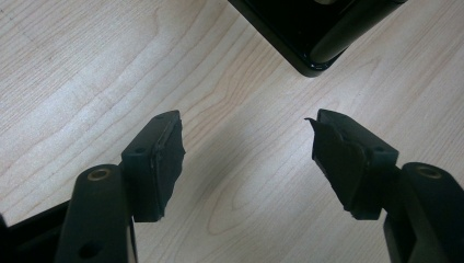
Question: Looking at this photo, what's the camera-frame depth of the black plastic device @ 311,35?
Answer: 15.8 cm.

